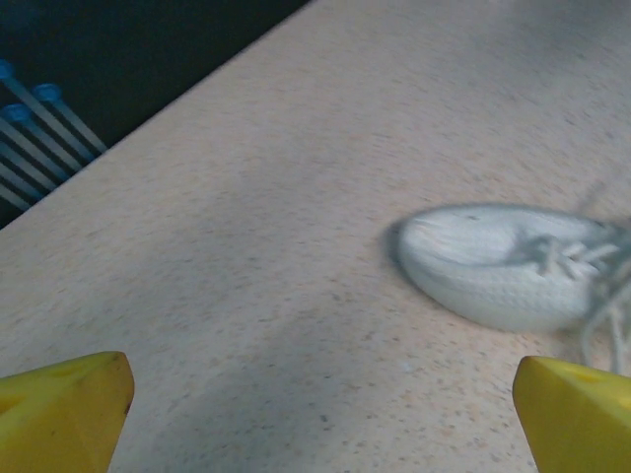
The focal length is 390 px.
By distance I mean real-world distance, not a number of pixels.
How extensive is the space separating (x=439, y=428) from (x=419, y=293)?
3.53 inches

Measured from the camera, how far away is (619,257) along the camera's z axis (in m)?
0.212

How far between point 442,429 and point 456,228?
0.132 meters

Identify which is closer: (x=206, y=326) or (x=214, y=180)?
(x=206, y=326)

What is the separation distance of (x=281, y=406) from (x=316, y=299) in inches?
3.18

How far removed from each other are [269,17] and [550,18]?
33.6cm

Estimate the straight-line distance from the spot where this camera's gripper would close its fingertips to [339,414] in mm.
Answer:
179

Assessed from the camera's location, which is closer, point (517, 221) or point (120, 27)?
point (517, 221)

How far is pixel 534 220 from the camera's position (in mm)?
255

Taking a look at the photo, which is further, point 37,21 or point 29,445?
point 37,21

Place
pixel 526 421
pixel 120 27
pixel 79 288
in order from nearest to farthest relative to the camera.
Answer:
pixel 526 421 → pixel 79 288 → pixel 120 27

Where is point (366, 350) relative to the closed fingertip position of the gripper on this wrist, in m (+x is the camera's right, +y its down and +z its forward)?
(0.034, 0.046, 0.176)

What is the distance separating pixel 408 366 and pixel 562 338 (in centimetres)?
9.9

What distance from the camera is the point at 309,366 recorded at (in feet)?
0.894

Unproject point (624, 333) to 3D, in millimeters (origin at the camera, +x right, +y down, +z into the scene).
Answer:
(173, 55, 212)

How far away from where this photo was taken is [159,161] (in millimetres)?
431

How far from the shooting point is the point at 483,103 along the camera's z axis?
0.362 meters

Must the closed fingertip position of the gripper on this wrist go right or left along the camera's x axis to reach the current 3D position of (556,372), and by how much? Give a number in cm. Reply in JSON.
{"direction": "right", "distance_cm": 4.9}

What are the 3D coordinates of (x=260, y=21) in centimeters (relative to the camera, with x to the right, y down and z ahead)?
(-7.3, -28.6, 50.8)

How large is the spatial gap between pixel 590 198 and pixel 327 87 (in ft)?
0.906

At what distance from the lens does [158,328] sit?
31.8cm

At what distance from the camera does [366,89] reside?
412 millimetres

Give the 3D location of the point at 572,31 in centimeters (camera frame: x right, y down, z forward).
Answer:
(26.0, -20.8, 38.5)

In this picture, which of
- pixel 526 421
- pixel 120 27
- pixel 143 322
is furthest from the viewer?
pixel 120 27

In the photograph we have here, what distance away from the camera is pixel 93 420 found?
0.081 meters

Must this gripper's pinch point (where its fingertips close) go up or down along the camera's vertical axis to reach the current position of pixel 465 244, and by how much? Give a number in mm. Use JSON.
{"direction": "up", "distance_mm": 28}

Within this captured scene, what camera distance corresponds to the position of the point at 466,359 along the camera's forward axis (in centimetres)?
25.0
